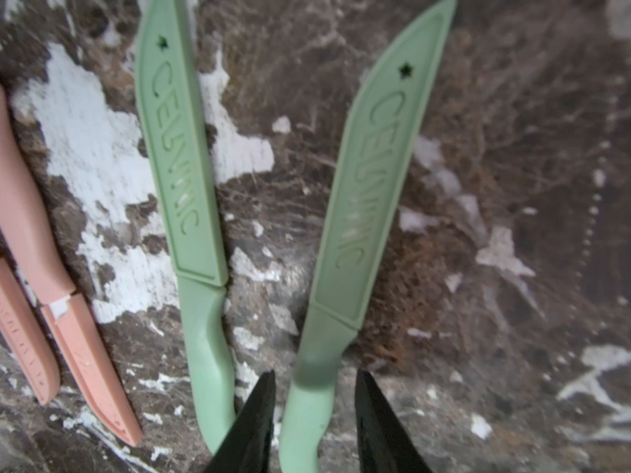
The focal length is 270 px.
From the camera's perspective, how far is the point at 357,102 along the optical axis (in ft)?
0.241

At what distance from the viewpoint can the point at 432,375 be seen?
0.099 meters

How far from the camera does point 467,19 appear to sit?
0.216 feet

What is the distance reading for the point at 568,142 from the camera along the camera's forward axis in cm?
7.0

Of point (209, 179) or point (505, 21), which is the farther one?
point (209, 179)

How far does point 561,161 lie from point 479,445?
10.2cm

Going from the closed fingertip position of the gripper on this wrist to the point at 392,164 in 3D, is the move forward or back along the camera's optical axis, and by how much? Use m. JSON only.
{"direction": "back", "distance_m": 0.019}

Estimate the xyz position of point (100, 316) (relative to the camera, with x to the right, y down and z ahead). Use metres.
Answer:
(-0.102, 0.035, 0.125)

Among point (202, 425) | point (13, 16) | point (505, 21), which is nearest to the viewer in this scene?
point (505, 21)

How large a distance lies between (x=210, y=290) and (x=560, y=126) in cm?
11.5

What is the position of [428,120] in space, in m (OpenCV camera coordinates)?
(0.031, -0.030, 0.074)

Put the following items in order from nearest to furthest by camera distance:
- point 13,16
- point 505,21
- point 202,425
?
point 505,21, point 13,16, point 202,425

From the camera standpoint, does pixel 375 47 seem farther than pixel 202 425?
No

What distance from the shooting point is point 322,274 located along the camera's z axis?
0.090 metres

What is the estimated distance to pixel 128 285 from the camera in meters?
0.115

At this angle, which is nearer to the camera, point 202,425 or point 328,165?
point 328,165

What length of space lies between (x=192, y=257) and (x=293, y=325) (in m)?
0.045

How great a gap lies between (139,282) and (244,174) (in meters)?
0.069

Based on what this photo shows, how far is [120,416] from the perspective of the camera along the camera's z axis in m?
0.136

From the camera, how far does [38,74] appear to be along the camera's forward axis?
0.092m

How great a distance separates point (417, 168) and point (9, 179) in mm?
148

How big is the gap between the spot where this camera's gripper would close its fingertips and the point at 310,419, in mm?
17

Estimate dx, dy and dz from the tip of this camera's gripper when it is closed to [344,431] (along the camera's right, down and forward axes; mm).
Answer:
(13, 29, 22)

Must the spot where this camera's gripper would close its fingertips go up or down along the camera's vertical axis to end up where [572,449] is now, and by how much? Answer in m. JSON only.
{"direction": "down", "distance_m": 0.022}

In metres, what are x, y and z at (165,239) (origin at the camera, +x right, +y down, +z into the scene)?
(-0.059, 0.001, 0.103)

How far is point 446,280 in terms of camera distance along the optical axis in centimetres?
8.7

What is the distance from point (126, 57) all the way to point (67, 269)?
9.2 centimetres
